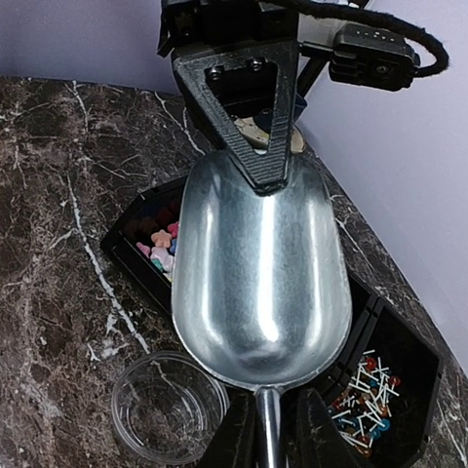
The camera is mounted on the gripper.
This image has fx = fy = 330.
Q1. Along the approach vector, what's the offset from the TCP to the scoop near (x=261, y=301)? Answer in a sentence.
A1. The along-axis distance from the fingertips to the scoop near (x=261, y=301) works out to 0.036 metres.

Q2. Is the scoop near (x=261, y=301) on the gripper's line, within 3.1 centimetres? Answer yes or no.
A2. Yes.

